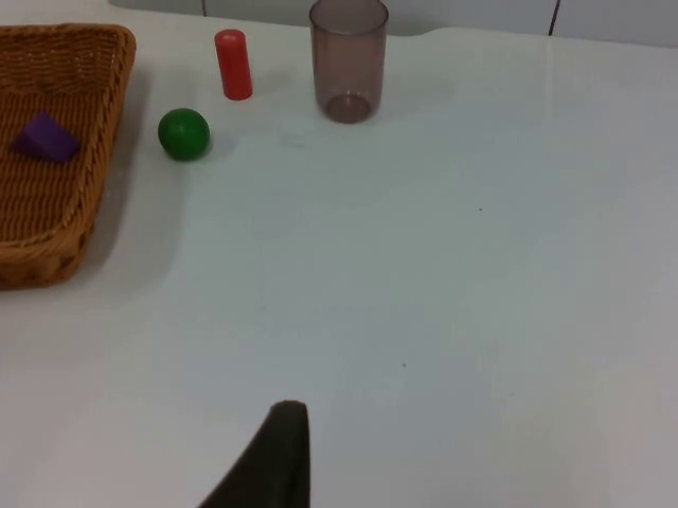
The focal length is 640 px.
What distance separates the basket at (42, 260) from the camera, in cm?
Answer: 45.2cm.
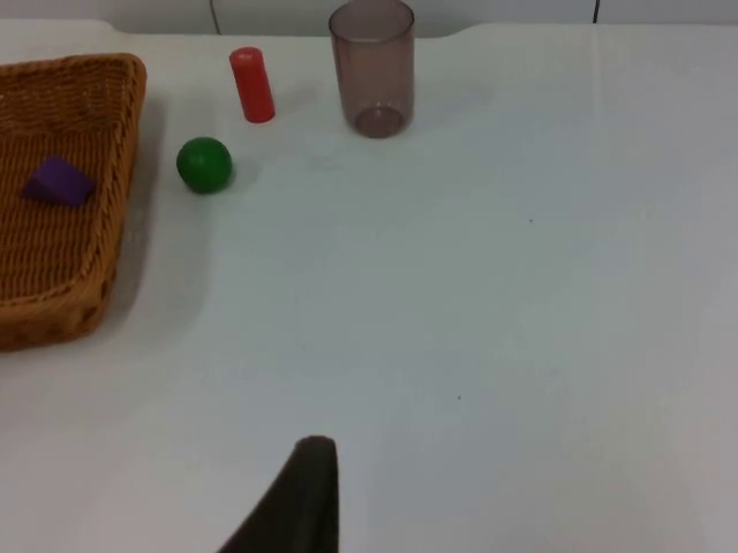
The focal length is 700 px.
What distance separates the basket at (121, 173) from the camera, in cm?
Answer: 52.5cm.
